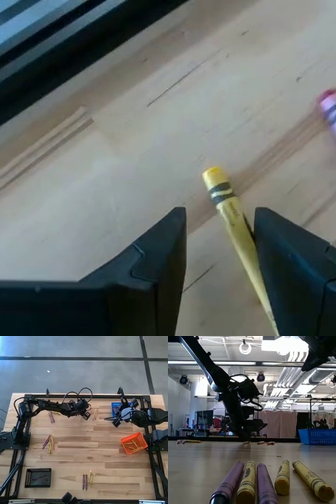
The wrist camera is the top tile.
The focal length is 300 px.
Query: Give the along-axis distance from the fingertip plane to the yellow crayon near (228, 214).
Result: 0.7 cm along the approach axis.
